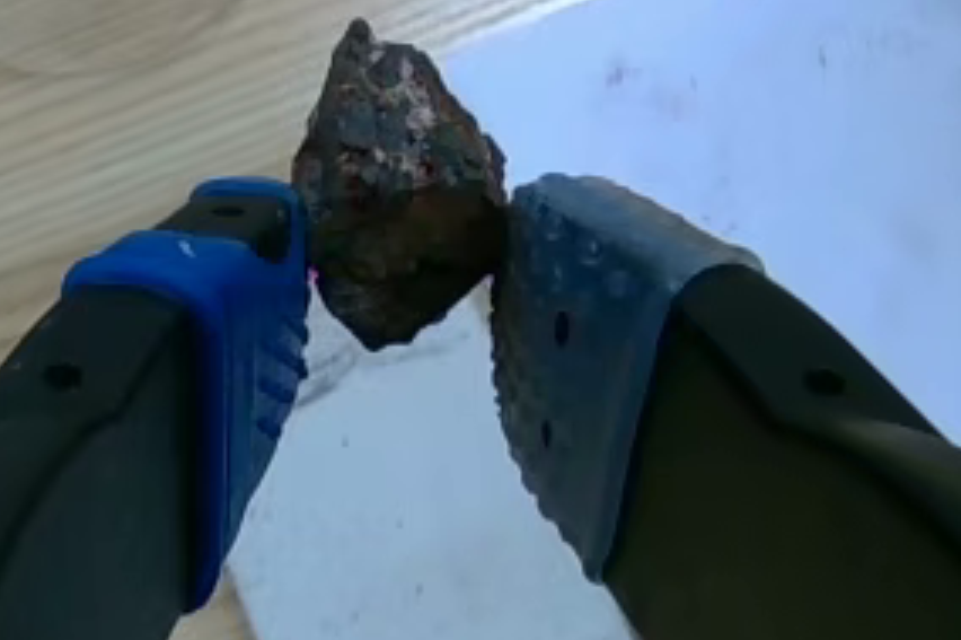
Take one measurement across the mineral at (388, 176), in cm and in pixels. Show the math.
Real size ≈ 2.1 cm
Endpoints: (308, 240), (468, 115)
Size in pixels = √((468 - 308)² + (240 - 115)²) = 203 px
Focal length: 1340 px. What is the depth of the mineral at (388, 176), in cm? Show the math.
Depth = focal length × real size / size in pixels = 1340 × 2.1 / 203 = 13.9 cm
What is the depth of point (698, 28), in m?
0.272
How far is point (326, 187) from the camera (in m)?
0.134
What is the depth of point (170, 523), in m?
0.115
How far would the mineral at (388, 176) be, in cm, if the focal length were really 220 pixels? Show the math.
Depth = focal length × real size / size in pixels = 220 × 2.1 / 203 = 2.3 cm
